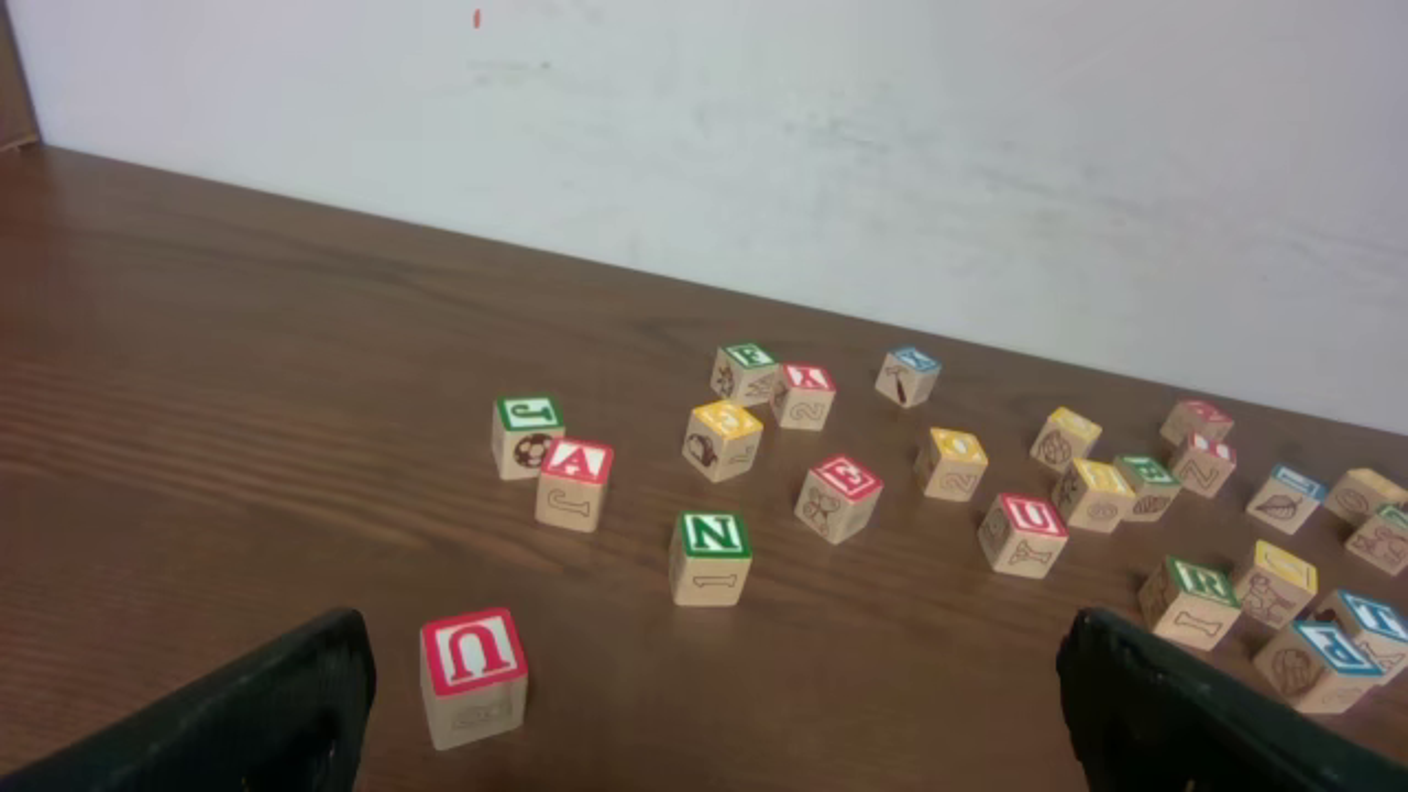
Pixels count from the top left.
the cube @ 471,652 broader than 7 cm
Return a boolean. false
